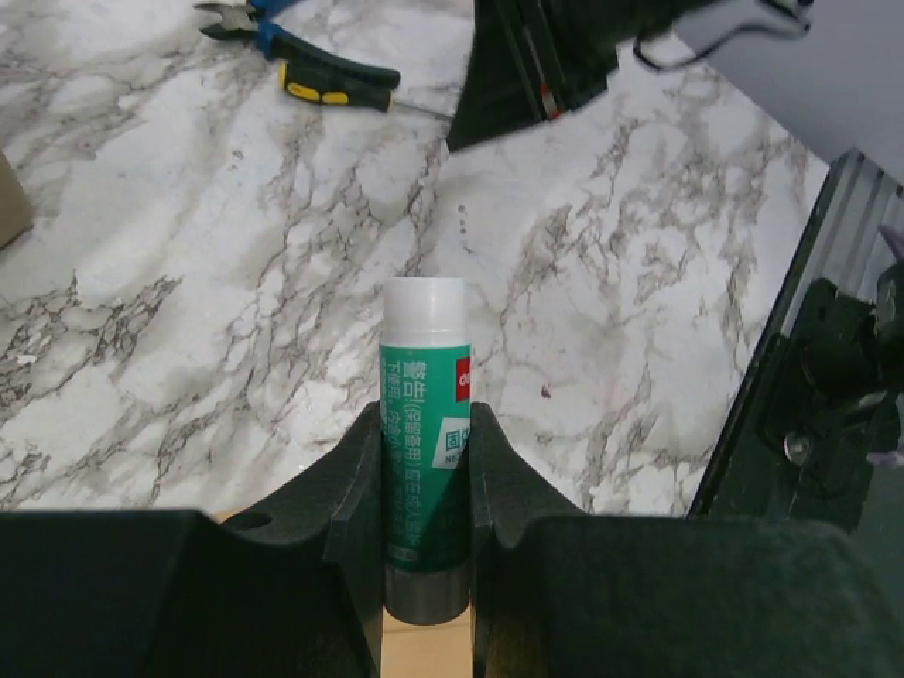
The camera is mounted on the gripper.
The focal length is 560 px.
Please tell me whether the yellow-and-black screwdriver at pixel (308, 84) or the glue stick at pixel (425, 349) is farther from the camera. That would be the yellow-and-black screwdriver.
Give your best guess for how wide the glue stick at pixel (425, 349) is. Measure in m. Around 0.017 metres across.
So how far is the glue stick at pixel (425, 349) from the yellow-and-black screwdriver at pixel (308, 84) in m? Roughly 0.369 metres.
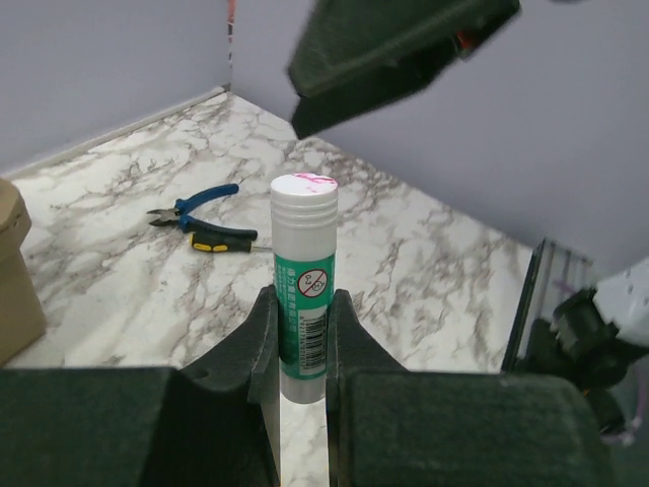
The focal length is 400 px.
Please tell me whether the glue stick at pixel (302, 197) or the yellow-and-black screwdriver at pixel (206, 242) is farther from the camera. That would be the yellow-and-black screwdriver.
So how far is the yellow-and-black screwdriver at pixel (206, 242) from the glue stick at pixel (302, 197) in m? Roughly 0.456 metres.
